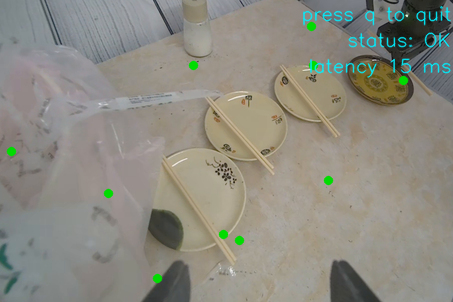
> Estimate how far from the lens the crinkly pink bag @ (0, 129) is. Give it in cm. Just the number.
15.1
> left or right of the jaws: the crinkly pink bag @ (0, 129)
left
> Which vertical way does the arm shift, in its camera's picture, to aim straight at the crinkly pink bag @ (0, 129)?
up
